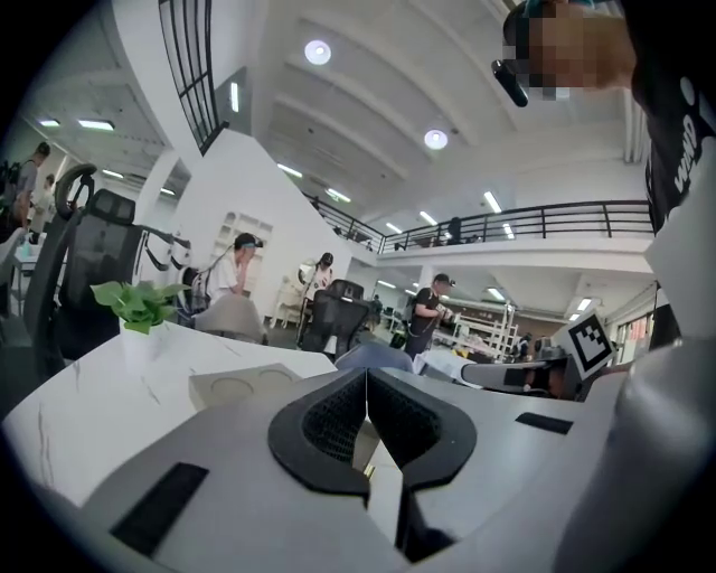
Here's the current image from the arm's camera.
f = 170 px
Query: Depth reading at the container @ 241,388, in cm?
Result: The range from the camera to the container @ 241,388 is 26 cm.
Query: How much farther than point 227,166 is point 403,166 from the camera, in cm?
Result: The distance from the camera to point 403,166 minus the distance to point 227,166 comes out to 280 cm.
Query: Work out how far point 425,158 is from the camera's viewpoint. Use cm.
Result: Point 425,158 lies at roughly 464 cm from the camera.
Query: Depth reading at point 295,337, in cm?
Result: Seen from the camera, point 295,337 lies at a depth of 284 cm.
Query: Camera distance of point 279,309, in cm?
Result: Relative to the camera, point 279,309 sits at a depth of 312 cm.
Query: For this image, determine the depth of point 345,287. Use cm.
Result: Judging by eye, point 345,287 is 140 cm from the camera.
Query: Less than 220 cm from the camera: is that where point 427,161 is?
Result: nope
